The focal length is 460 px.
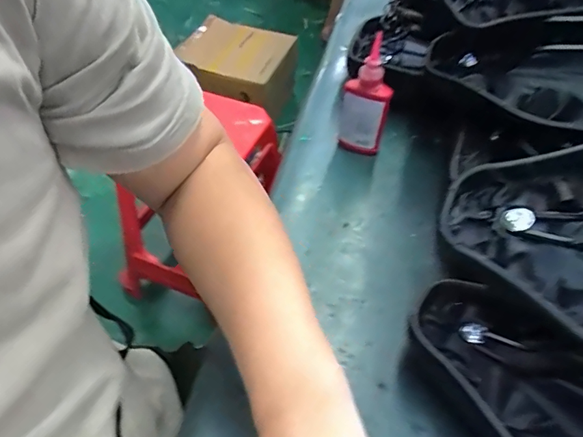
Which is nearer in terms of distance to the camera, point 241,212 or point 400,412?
point 241,212

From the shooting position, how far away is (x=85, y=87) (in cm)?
22.6

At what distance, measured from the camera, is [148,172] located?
1.134 ft

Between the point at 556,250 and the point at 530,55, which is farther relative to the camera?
the point at 530,55

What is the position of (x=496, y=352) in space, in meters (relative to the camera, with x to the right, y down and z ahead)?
(0.163, 0.107, 0.365)

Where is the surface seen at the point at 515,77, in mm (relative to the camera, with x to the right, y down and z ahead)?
(260, -164, 532)

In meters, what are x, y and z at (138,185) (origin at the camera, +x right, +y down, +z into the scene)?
(-0.118, -0.025, 0.354)

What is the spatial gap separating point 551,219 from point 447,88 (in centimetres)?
26.8

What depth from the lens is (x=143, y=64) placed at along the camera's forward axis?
0.810 feet

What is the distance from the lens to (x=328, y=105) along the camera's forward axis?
649 millimetres

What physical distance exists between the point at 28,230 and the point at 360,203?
1.280 ft

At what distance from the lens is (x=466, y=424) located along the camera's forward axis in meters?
0.350

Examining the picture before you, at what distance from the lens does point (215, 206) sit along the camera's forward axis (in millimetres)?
331

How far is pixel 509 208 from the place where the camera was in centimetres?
33.1

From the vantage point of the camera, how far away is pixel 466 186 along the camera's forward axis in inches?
14.13

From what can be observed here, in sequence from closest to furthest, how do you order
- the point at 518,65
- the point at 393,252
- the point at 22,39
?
the point at 22,39, the point at 393,252, the point at 518,65

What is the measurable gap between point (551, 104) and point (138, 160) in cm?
44.2

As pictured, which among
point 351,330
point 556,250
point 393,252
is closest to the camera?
point 556,250

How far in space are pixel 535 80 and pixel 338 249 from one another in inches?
11.76

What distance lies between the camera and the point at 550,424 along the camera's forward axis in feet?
1.057

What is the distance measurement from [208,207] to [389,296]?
0.205m

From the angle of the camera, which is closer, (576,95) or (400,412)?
(400,412)
